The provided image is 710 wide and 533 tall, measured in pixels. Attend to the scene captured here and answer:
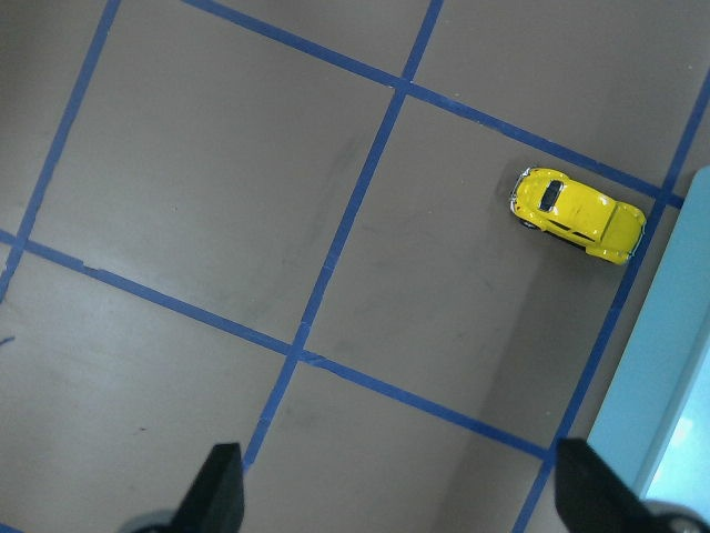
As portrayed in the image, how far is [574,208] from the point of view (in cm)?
39.8

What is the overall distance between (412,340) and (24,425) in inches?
13.39

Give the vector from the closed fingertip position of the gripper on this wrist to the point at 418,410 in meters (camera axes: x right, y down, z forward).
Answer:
(0.041, 0.066, 0.283)

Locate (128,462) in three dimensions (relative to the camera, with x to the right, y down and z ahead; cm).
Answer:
(-19.7, 16.9, 44.3)

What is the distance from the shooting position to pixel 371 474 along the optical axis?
1.462 ft

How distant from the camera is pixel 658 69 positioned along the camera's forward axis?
427 mm

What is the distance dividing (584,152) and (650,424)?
0.22m

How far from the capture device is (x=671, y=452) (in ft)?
1.46

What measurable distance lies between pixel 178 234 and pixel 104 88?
133 mm

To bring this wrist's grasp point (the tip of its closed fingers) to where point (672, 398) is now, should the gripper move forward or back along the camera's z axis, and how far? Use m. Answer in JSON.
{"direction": "forward", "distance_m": 0.190}

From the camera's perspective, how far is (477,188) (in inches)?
17.02

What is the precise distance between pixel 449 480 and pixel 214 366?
22.5 centimetres

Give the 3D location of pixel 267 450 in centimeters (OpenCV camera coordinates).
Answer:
(-7.7, 15.8, 44.3)

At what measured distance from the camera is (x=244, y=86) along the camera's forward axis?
42.4cm

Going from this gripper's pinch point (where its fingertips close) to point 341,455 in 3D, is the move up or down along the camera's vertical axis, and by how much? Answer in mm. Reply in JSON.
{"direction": "down", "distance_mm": 105}

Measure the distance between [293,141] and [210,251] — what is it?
0.12m

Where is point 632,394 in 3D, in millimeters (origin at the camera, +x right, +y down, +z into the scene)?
(213, 99, 397)

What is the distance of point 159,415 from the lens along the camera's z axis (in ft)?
1.45

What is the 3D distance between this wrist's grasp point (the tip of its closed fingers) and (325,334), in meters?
0.28

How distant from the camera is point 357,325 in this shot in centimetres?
43.8

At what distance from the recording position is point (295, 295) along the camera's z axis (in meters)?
0.44

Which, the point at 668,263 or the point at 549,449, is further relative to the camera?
the point at 549,449

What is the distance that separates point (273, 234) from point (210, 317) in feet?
0.29
